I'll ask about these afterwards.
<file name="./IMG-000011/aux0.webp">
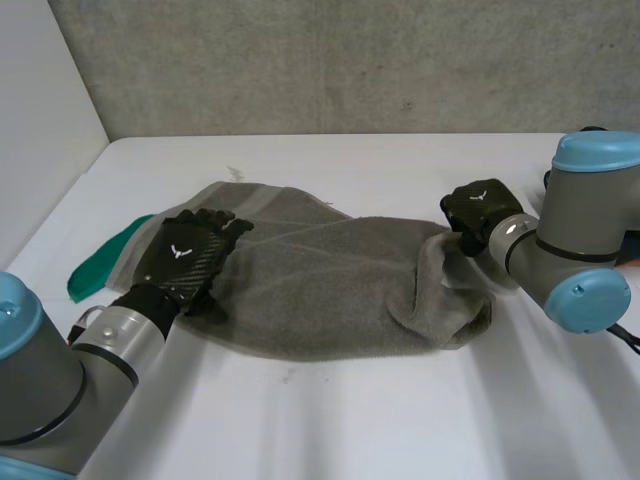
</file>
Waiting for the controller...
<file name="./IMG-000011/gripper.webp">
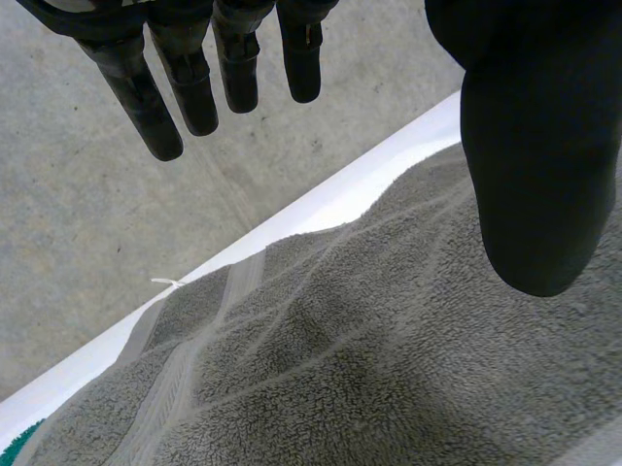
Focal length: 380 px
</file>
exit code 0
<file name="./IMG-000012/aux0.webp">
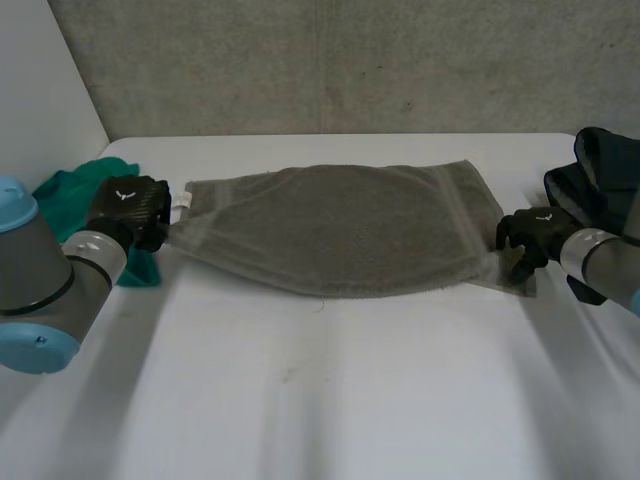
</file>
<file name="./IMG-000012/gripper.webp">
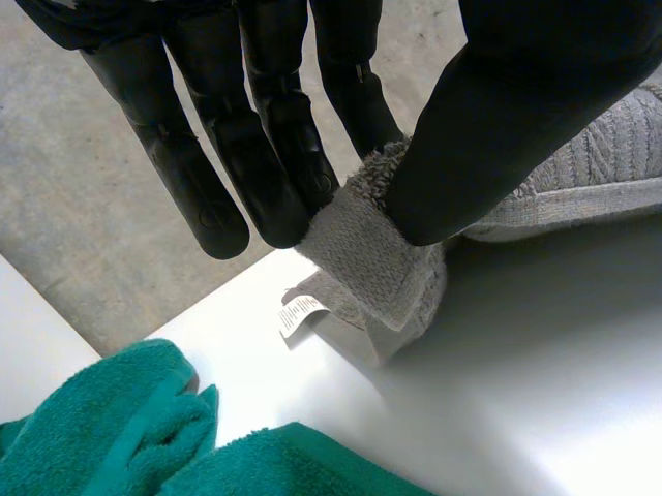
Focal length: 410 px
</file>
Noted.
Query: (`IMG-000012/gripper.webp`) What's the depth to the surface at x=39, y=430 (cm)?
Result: The z-distance from the camera to the surface at x=39, y=430 is 22.8 cm.
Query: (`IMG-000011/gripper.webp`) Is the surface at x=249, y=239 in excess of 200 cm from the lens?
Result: No.
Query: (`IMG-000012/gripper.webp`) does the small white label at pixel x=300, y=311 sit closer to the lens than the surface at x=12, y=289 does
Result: Yes.
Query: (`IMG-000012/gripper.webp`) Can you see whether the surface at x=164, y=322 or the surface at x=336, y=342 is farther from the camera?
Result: Between the surface at x=164, y=322 and the surface at x=336, y=342, the object deeper in the scene is the surface at x=164, y=322.
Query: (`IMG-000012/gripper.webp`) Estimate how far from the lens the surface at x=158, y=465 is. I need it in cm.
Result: Relative to the camera, the surface at x=158, y=465 sits at a depth of 24.1 cm.
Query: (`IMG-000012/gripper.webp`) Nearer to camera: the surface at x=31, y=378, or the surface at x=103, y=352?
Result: In the comparison between the surface at x=31, y=378 and the surface at x=103, y=352, the closer to the camera is the surface at x=31, y=378.
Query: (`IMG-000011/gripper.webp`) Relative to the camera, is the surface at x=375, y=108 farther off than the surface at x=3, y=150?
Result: Yes.
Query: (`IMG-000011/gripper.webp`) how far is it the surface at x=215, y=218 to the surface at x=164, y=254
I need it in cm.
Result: A straight line from the surface at x=215, y=218 to the surface at x=164, y=254 would be 10.9 cm long.
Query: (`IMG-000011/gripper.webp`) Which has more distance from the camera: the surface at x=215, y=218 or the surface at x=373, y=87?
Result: Of the surface at x=373, y=87 and the surface at x=215, y=218, the more remote from the camera is the surface at x=373, y=87.
